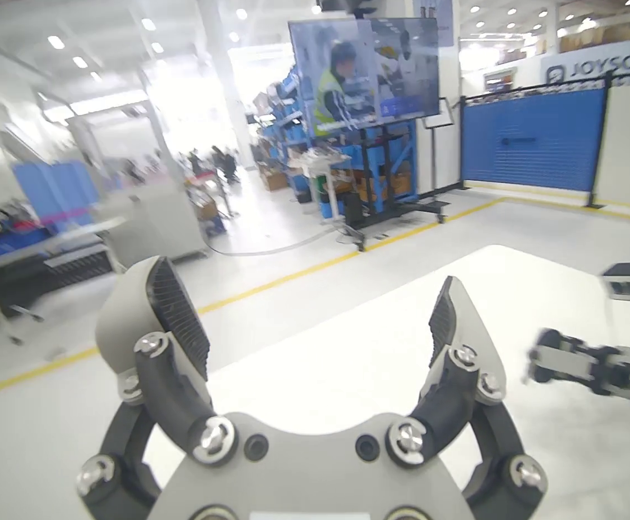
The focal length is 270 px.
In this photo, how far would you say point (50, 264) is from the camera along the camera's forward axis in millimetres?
2306

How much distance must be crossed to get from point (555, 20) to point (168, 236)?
9.102m

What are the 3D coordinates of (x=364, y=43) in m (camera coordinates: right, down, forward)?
(0.401, -1.750, 2.096)

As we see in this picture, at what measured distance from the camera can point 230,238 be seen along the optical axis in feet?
11.935

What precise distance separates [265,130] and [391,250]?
5404 mm

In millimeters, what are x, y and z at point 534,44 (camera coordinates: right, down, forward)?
(5088, -5010, 5622)

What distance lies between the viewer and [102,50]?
4.410m

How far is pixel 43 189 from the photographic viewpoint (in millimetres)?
5017

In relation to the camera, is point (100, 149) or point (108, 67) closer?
point (100, 149)

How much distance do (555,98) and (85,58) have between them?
693.7 cm

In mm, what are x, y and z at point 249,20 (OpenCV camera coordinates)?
(-1189, -4343, 4662)

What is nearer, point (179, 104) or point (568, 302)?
point (568, 302)

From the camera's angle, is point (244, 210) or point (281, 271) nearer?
point (281, 271)

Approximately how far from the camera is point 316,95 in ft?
7.012

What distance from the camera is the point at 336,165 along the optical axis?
3598 millimetres

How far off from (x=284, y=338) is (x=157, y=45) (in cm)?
598.6

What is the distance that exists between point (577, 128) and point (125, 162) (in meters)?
4.415

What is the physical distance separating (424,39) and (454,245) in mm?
1818

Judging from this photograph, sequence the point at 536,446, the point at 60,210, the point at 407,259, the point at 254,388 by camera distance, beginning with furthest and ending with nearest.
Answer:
the point at 60,210
the point at 407,259
the point at 254,388
the point at 536,446

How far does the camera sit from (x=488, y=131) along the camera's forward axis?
9.282 ft

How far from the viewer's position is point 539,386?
0.377 metres

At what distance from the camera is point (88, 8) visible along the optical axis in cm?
359.7

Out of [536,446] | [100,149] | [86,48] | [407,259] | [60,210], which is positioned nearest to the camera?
[536,446]
